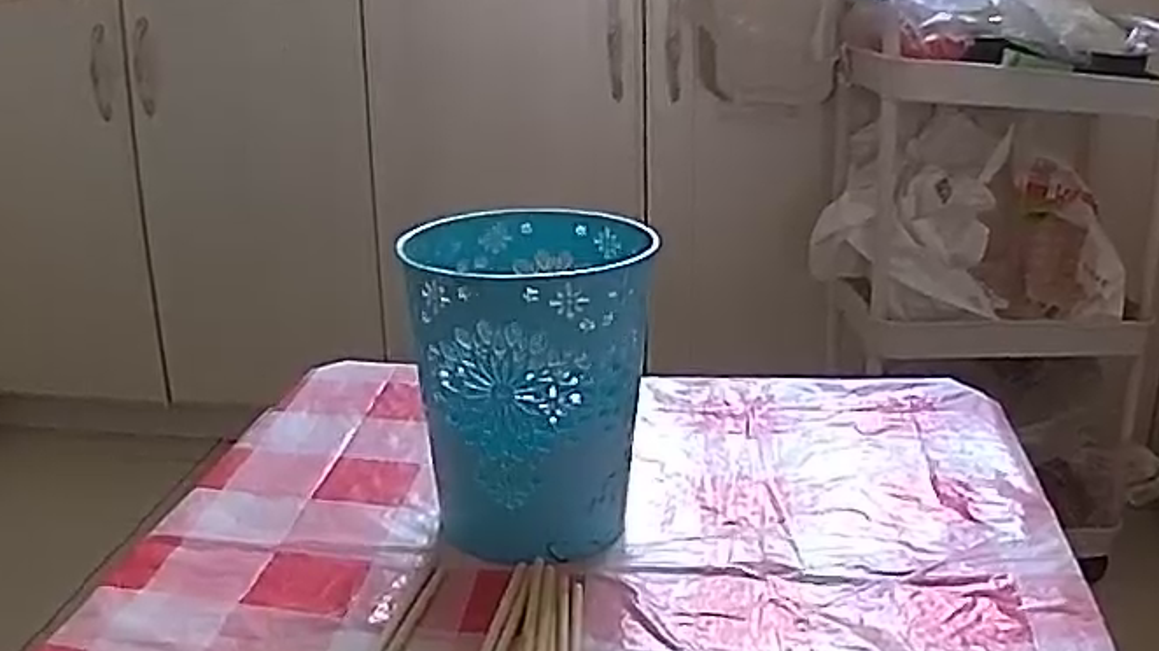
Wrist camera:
[INFO] the bucket - width (cm): 10.6
[INFO] the bucket actual length (cm): 19.1
